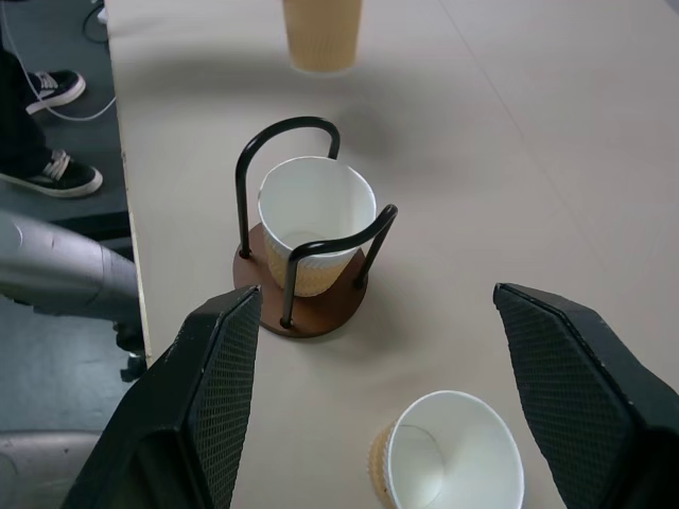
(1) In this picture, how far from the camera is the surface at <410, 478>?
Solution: 264 mm
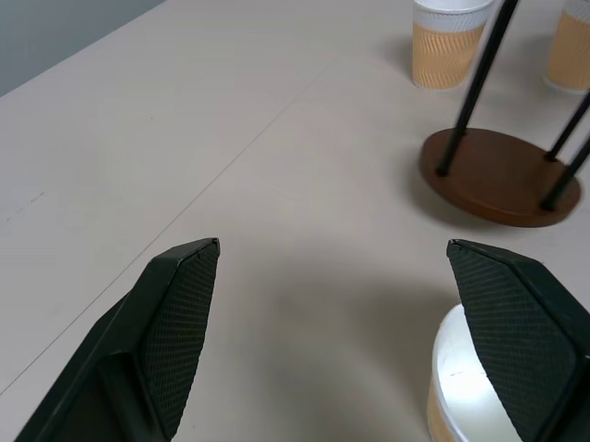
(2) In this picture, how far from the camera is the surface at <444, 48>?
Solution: 346 mm
